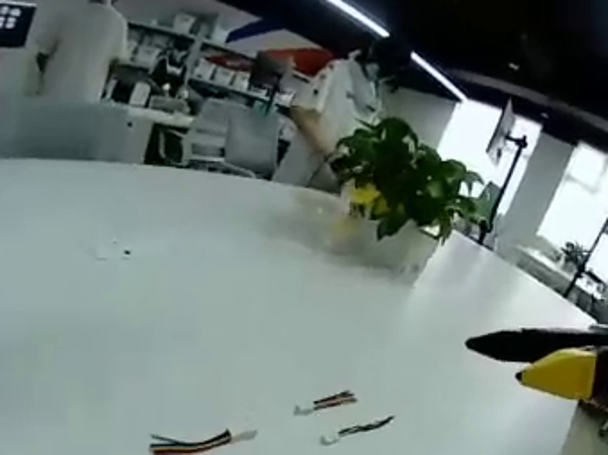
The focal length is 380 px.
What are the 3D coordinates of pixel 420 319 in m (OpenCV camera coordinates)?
(0.206, 0.160, 0.629)

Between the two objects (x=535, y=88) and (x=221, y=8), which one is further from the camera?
(x=221, y=8)

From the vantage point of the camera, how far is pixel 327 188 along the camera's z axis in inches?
61.17

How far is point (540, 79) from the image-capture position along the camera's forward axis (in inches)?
158.10

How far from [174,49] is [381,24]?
8.800 feet

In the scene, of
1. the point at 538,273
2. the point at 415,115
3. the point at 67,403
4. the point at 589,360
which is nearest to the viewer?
the point at 589,360

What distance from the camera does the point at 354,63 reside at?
63.56 inches

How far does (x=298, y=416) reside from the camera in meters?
0.32

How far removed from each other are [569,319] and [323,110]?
4.096 feet

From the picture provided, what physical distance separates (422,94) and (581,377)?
6696 millimetres

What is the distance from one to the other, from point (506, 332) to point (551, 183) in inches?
219.96

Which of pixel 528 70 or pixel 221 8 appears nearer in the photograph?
pixel 528 70

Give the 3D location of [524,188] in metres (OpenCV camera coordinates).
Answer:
(3.207, -0.699, 4.884)

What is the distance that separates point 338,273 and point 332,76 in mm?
1125

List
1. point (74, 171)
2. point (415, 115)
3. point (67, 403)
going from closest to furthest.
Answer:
point (67, 403)
point (74, 171)
point (415, 115)

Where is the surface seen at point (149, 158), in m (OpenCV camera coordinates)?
(-1.255, -0.601, 2.878)

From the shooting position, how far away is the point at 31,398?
22.6 centimetres

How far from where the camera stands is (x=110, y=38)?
2.02 m

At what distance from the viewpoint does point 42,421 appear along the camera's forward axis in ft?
0.69

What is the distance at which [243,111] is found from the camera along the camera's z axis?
9.150 ft

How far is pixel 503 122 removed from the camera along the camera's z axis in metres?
1.92

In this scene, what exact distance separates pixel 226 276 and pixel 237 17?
18.230ft

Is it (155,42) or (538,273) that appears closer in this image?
(538,273)
